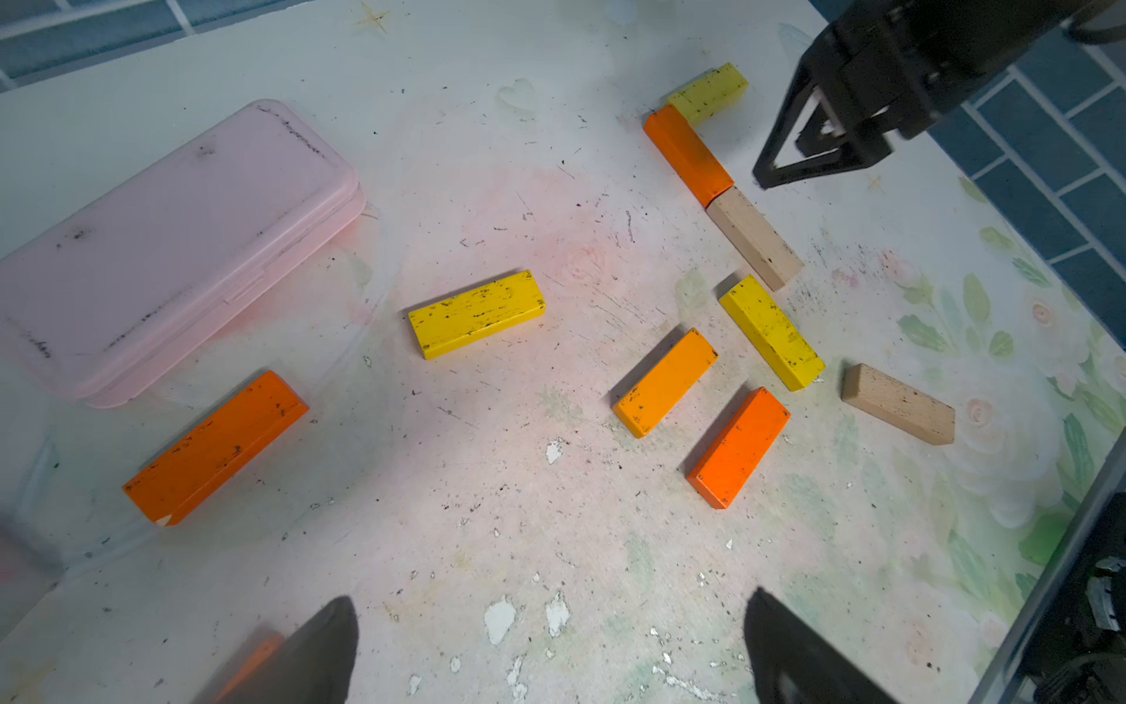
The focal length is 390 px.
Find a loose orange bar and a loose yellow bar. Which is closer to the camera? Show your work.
Loose orange bar: at (216, 448), depth ≈ 22.0 cm
Loose yellow bar: at (476, 314), depth ≈ 26.6 cm
Depths: 22.0 < 26.6
Answer: loose orange bar
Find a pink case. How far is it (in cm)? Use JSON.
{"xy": [170, 244], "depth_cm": 22.6}
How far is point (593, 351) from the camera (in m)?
0.288
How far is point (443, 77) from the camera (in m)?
0.325
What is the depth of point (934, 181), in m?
0.411
